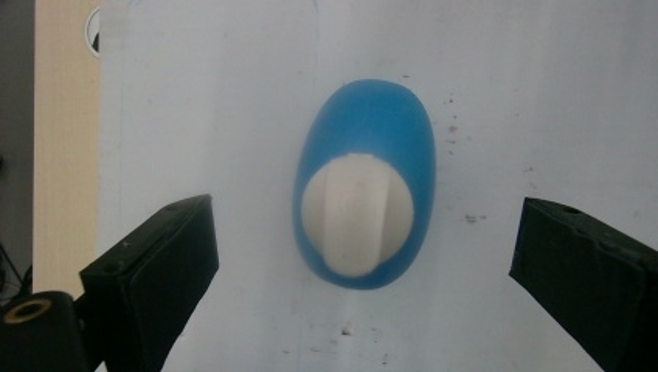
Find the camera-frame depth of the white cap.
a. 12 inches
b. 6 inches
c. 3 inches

c

